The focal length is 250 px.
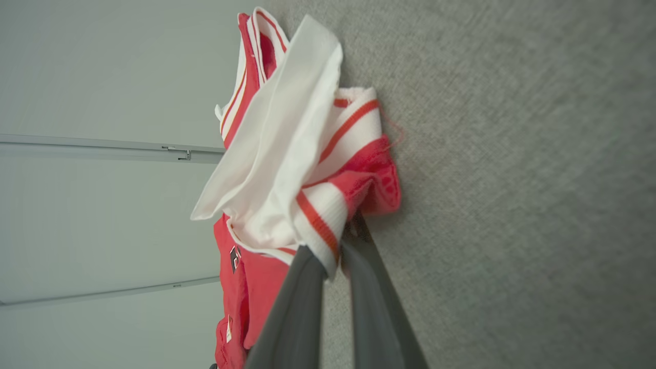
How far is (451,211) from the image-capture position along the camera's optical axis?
0.08 meters

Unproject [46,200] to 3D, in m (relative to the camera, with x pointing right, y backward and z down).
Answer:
(-0.810, -0.688, 0.051)

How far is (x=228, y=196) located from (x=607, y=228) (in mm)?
142

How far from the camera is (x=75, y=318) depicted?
104.3 cm

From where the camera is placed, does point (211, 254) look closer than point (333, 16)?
No

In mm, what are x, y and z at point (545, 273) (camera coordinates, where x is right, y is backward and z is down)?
(53, -60, 22)

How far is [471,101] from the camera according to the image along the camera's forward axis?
70 millimetres

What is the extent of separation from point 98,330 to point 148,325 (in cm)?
19.9

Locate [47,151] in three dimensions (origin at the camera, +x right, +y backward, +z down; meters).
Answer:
(-0.704, -0.600, -0.076)

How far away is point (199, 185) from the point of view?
86.0 cm

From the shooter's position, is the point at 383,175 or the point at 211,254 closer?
the point at 383,175

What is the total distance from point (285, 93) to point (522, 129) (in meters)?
0.09

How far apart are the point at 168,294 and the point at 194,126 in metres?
1.03

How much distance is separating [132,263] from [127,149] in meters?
0.62

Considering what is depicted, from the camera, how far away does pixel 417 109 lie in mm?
84

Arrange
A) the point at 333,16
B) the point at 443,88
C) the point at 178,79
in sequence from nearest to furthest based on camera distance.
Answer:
the point at 443,88, the point at 333,16, the point at 178,79

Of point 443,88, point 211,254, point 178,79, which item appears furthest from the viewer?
point 211,254

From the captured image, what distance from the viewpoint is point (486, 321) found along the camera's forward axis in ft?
0.24

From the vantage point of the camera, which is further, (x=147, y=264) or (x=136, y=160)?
(x=147, y=264)

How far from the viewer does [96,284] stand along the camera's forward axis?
104.5cm

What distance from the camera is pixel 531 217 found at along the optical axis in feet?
0.20

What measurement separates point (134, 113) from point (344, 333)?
0.73m

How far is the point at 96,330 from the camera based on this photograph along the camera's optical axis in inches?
42.49
